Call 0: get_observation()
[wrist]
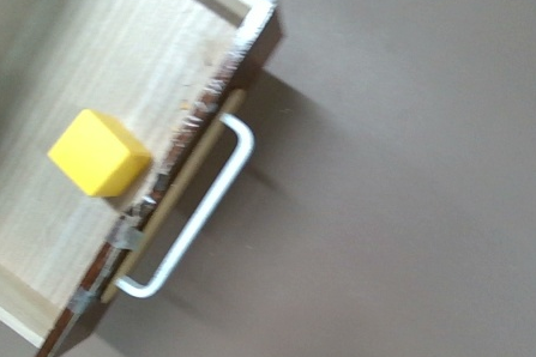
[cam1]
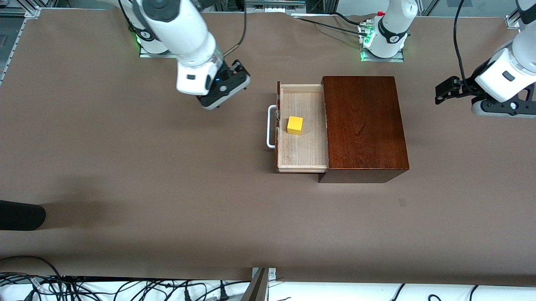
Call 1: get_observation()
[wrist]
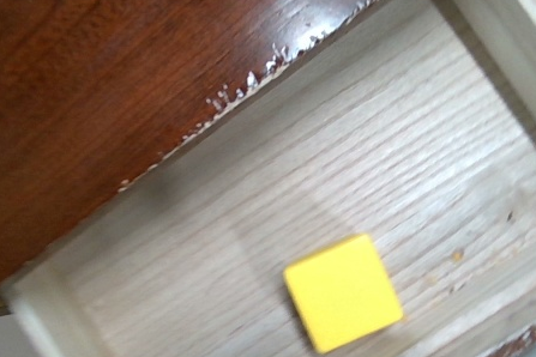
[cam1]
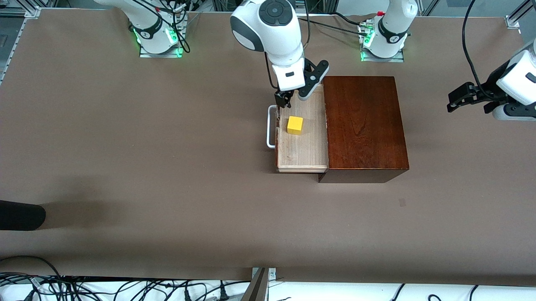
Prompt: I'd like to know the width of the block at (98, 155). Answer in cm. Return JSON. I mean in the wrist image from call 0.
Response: {"answer_cm": 6.4}

